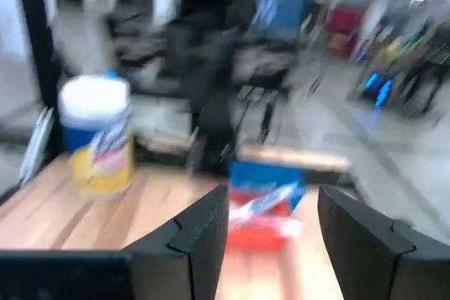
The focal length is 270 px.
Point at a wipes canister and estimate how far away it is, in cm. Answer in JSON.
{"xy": [93, 94], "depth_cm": 45.6}
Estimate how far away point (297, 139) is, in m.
2.94
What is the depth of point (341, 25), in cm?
476.7
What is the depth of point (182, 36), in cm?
23.3
